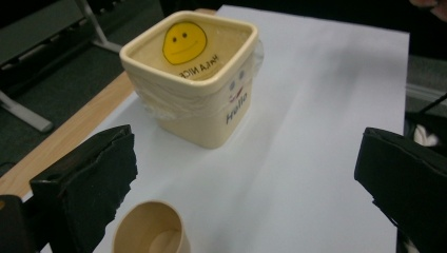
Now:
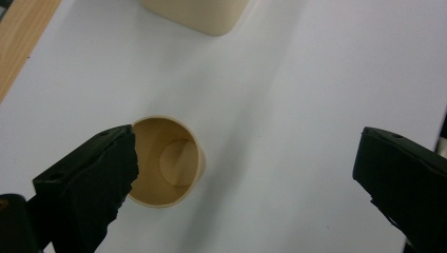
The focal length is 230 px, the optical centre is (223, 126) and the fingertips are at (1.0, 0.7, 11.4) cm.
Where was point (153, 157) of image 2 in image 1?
[144, 244]
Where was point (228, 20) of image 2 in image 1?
[220, 137]
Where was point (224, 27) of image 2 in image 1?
[216, 143]
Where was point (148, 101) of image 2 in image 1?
[149, 196]
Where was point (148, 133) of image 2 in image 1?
[143, 220]
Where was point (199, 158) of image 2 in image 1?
[183, 238]
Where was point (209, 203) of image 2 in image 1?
out of view
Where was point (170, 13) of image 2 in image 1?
[179, 131]
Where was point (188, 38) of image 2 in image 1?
[189, 151]
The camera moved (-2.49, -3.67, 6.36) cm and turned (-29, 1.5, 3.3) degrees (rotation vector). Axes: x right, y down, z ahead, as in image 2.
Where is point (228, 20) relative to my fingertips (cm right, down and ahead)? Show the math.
Same point in image 1: (220, 137)
Lens distortion: small
Without the rotation = (220, 137) rotated by (29, -1.5, -3.3) degrees = (210, 13)
Disparity in x = 210 - 228 = -18 px
Pixels from centre = 210 - 223 = -13 px
Depth = (focal length × move right - pixels from centre × move ahead) / disparity = (230 × (-2.49) - (-13) × 6.36) / (-18) = (-572.7 - (-82.68)) / (-18) = -490.02 / (-18) = 27.2 cm
Right of the camera ≈ 0.5 cm
Down from the camera ≈ -12.7 cm
Offset = (right, down, depth) - fingertips = (0.5, -12.7, 27.2) - (1.0, 0.7, 11.4) = (-0.5, -13.4, 15.8) cm
Between the fingers? no
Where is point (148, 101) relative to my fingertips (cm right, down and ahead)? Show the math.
Same point in image 1: (149, 196)
Lens distortion: small
Without the rotation = (149, 196) rotated by (29, -1.5, -3.3) degrees = (145, 81)
Disparity in y = 81 - 101 = -20 px
Pixels from centre = 81 - 126 = -45 px
Depth = (focal length × move down - pixels from centre × move ahead) / disparity = (230 × (-3.67) - (-45) × 6.36) / (-20) = (-844.1 - (-286.2)) / (-20) = -557.9 / (-20) = 27.9 cm
Right of the camera = (x - centre x) × depth / focal length = (148 - 223) × 27.9 / 230 = -9.1 cm
Down from the camera = (y - centre y) × depth / focal length = (101 - 126) × 27.9 / 230 = -3.0 cm
Offset = (right, down, depth) - fingertips = (-9.1, -3.0, 27.9) - (1.0, 0.7, 11.4) = (-10.1, -3.7, 16.5) cm
Between the fingers? no
